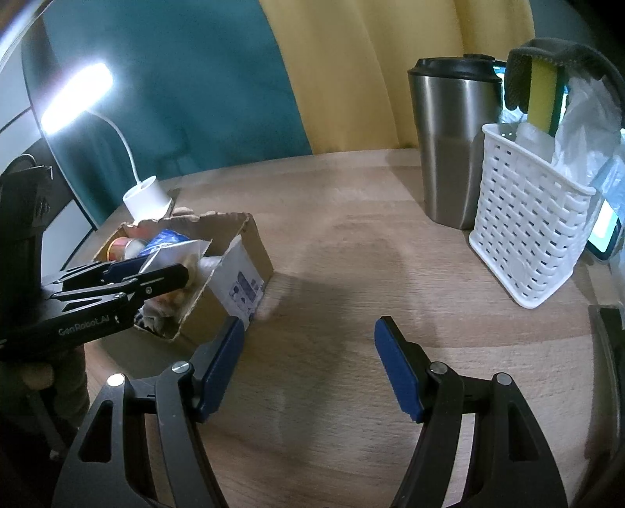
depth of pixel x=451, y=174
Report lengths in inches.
7.1

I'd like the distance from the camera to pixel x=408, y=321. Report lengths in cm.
16.7

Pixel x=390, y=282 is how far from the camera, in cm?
19.7

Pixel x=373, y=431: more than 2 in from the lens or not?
Yes.

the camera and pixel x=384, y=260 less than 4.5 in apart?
No.

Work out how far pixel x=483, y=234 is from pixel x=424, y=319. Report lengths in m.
0.092

